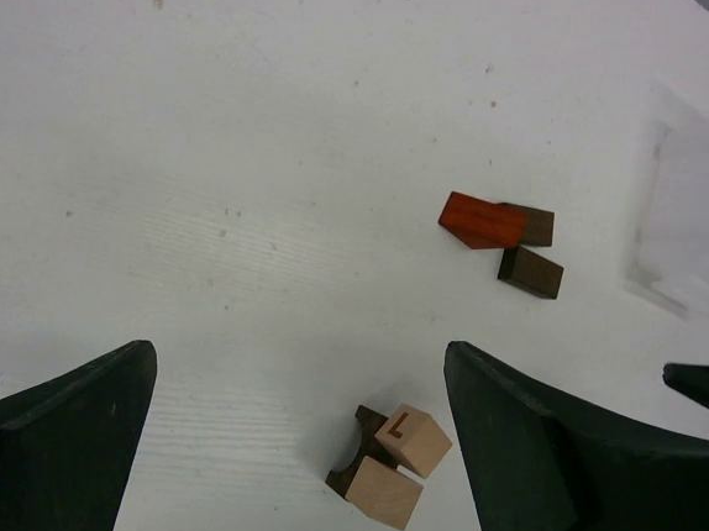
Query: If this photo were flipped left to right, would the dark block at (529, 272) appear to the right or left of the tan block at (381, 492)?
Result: left
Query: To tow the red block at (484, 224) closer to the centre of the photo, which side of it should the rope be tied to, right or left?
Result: left
